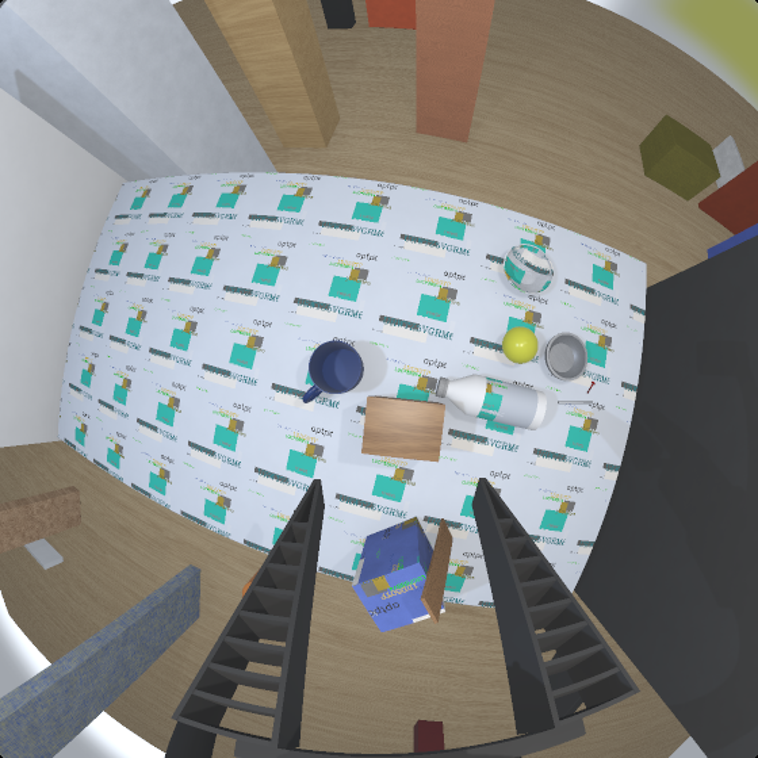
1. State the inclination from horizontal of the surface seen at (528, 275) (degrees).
1
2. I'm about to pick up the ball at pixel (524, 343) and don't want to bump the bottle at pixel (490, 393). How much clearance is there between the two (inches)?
1.3
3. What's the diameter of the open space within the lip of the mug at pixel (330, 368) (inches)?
2.9
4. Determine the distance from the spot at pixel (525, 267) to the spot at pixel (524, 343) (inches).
6.2
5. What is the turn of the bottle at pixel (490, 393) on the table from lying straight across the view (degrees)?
14
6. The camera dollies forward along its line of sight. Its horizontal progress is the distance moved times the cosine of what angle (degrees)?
85
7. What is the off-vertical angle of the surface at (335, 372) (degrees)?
90
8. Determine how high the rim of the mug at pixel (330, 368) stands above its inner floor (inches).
2.4
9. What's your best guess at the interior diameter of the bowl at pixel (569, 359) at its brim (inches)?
2.8
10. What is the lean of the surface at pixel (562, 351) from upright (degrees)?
88
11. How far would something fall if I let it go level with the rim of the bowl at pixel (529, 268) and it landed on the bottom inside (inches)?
0.8
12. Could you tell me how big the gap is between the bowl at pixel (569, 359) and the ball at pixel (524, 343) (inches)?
0.8
